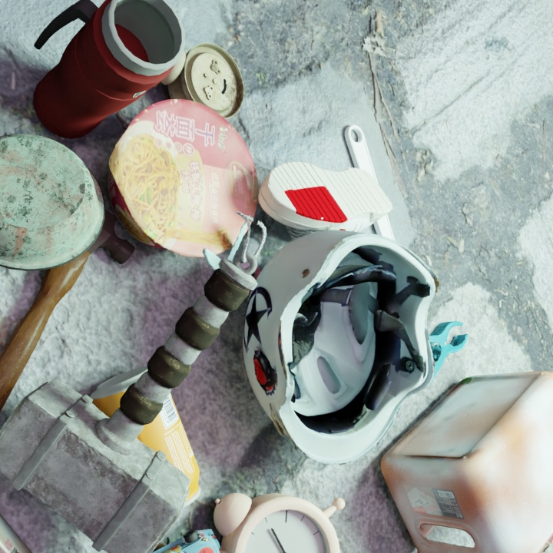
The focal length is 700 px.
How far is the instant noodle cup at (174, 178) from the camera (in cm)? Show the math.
Edges: (183, 99), (183, 256)
Actual size ~ 17.9 cm
Size in the image = 256 - 99 = 157 px
Depth = focal length * actual size / size in the image = 700 * 17.9 / 157 = 79.8 cm
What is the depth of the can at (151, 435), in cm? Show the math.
Edges: (98, 385), (198, 496)
Actual size ~ 15.7 cm
Size in the image = sqrt((198 - 98)**2 + (496 - 385)**2) = 149 px
Depth = focal length * actual size / size in the image = 700 * 15.7 / 149 = 73.8 cm
